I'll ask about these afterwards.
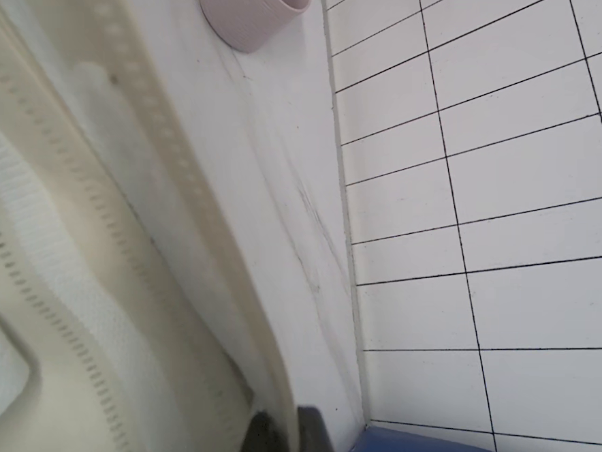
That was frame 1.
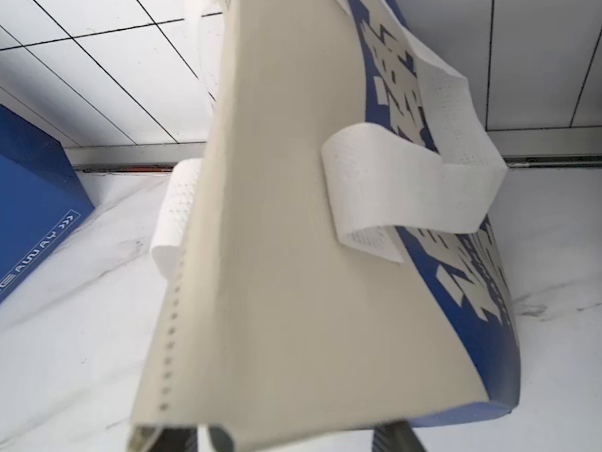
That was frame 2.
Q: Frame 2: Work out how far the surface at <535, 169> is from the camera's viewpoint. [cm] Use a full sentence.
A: Seen from the camera, the surface at <535, 169> lies at a depth of 32.7 centimeters.
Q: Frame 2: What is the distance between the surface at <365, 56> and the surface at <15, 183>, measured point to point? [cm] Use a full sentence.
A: From the surface at <365, 56> to the surface at <15, 183> it is 34.1 centimeters.
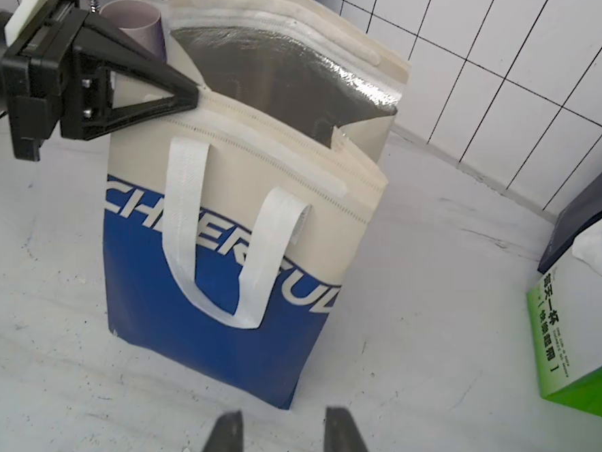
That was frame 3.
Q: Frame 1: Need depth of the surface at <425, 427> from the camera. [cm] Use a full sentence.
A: The image puts the surface at <425, 427> at a depth of 55.7 centimeters.
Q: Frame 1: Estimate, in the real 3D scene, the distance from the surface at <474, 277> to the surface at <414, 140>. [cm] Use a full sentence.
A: The distance of the surface at <474, 277> from the surface at <414, 140> is about 17.5 centimeters.
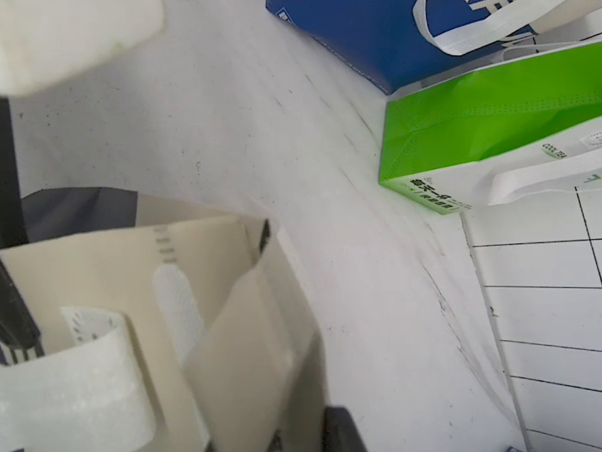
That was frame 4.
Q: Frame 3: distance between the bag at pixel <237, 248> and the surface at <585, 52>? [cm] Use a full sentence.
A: The distance of the bag at pixel <237, 248> from the surface at <585, 52> is about 50.0 centimeters.
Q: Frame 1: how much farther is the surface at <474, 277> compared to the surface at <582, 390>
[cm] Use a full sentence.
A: The surface at <474, 277> sits deeper in the scene than the surface at <582, 390>, by 7.0 centimeters.
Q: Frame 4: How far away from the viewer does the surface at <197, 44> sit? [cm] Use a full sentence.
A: From where the picture was taken, the surface at <197, 44> is about 39.5 centimeters away.
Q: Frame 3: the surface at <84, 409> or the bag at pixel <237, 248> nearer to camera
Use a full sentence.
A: Between the surface at <84, 409> and the bag at pixel <237, 248>, the one closer to the camera is the bag at pixel <237, 248>.
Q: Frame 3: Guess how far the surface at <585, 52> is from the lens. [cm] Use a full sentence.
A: The z-distance from the camera to the surface at <585, 52> is 55.2 centimeters.
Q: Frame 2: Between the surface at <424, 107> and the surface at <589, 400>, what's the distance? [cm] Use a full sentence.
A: The surface at <424, 107> and the surface at <589, 400> are 19.9 centimeters apart.
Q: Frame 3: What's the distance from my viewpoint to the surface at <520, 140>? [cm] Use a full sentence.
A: The distance between the camera and the surface at <520, 140> comes out to 66.2 centimeters.
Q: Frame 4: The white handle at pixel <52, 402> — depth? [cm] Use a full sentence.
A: The estimated depth of the white handle at pixel <52, 402> from the camera is 13.3 centimeters.
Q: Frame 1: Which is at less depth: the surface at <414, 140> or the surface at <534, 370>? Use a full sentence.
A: Of the surface at <414, 140> and the surface at <534, 370>, nearest the camera position is the surface at <534, 370>.
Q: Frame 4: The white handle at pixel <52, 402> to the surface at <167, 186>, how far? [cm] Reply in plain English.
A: Straight-line distance, the white handle at pixel <52, 402> to the surface at <167, 186>: 25.2 centimeters.
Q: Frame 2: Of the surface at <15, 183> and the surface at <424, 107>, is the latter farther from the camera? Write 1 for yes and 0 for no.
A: 0
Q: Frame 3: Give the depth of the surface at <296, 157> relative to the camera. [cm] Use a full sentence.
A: In camera coordinates, the surface at <296, 157> has a depth of 28.4 centimeters.
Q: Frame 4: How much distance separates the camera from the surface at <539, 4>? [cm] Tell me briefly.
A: The depth of the surface at <539, 4> is 37.0 centimeters.
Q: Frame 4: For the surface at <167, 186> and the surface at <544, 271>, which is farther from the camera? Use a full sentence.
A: When the surface at <167, 186> and the surface at <544, 271> are compared by camera distance, the farther is the surface at <544, 271>.
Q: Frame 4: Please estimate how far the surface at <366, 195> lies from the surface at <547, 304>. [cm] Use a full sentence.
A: The actual distance between the surface at <366, 195> and the surface at <547, 304> is close to 30.4 centimeters.
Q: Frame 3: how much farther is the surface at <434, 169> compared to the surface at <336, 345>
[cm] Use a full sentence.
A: Relative to the camera, the surface at <434, 169> is deeper than the surface at <336, 345> by 19.0 centimeters.
